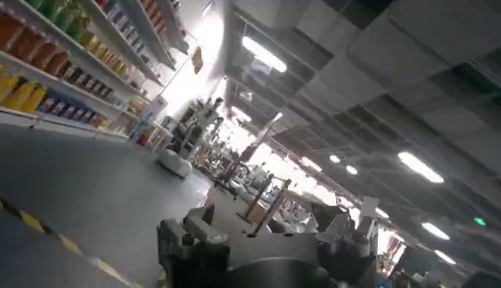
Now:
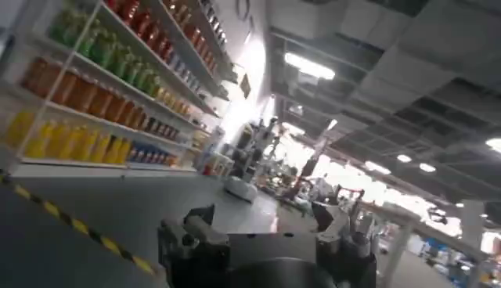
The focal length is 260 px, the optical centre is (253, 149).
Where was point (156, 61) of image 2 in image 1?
[90, 3]
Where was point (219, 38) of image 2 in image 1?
[172, 1]
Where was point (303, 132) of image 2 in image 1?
[249, 119]
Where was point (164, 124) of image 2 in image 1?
[95, 78]
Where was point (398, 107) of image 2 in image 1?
[336, 111]
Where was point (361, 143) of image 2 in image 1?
[300, 139]
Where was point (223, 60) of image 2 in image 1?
[174, 26]
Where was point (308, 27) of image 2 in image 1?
[270, 15]
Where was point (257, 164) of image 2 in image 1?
[196, 142]
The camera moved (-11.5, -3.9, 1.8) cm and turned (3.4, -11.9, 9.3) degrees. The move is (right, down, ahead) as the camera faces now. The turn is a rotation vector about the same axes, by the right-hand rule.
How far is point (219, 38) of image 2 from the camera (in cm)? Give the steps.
In image 1: (172, 1)
Lens distortion: small
Corrected for the turn = (172, 1) rotated by (-3.4, 11.9, -9.3) degrees = (210, 37)
Disparity in x = 210 - 219 = -9 px, too small to triangulate
Estimated depth ~ 293.2 cm
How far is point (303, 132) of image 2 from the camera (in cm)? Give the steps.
In image 1: (249, 119)
Lens distortion: small
Corrected for the turn = (249, 119) rotated by (-3.4, 11.9, -9.3) degrees = (300, 131)
Disparity in x = 300 - 303 = -3 px, too small to triangulate
Estimated depth ~ 845.5 cm
